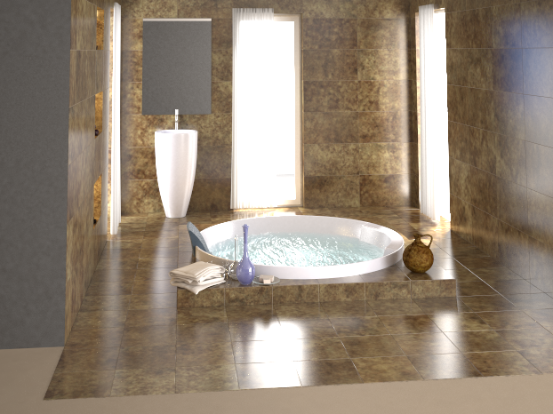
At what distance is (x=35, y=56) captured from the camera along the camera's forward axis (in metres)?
4.70

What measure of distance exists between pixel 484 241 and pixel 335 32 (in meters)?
2.94

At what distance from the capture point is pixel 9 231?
489 cm

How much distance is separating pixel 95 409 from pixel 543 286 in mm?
3402

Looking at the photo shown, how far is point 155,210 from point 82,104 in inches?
138

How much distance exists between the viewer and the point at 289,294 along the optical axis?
5829 millimetres

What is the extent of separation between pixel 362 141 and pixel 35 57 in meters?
4.94

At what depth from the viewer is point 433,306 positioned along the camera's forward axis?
576 centimetres

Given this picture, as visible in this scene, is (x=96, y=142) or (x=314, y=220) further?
(x=314, y=220)

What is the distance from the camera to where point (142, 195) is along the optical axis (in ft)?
28.8

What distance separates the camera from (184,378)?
4.62 m

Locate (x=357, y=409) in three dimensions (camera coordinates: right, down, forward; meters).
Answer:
(0.40, 0.96, 4.27)

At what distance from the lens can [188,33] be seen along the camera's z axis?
8.49 meters

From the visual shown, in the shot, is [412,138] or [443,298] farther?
[412,138]

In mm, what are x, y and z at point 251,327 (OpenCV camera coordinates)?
(-164, 737, 5377)

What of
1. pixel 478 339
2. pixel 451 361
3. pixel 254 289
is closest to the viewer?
pixel 451 361

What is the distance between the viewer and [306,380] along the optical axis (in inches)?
181

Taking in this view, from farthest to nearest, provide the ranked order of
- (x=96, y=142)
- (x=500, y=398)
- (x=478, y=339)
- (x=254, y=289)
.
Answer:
(x=96, y=142)
(x=254, y=289)
(x=478, y=339)
(x=500, y=398)

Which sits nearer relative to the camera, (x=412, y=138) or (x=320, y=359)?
(x=320, y=359)

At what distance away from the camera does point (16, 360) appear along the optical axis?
487 centimetres

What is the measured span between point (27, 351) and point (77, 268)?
2.29 ft

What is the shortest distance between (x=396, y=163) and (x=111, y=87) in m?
3.34

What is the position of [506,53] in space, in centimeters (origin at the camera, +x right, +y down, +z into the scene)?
(189, -122, 624)
